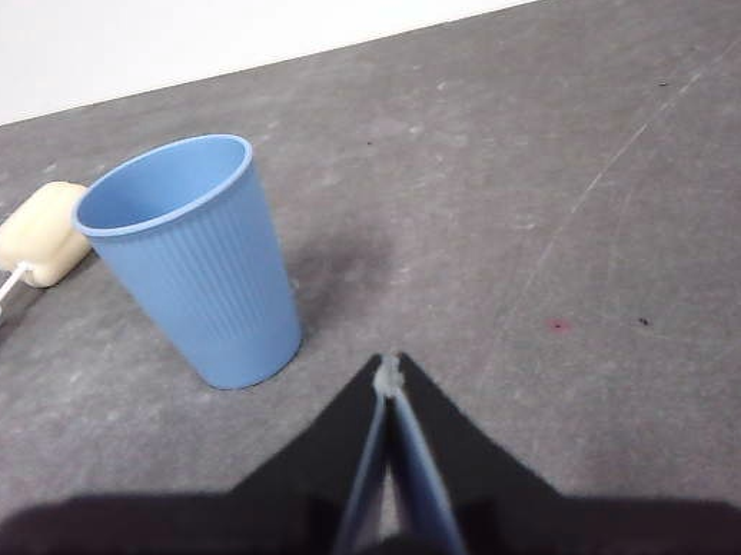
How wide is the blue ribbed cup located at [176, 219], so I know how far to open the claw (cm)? 6.9
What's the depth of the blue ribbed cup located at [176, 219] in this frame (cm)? 25.5
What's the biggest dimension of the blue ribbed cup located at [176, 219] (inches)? 4.7
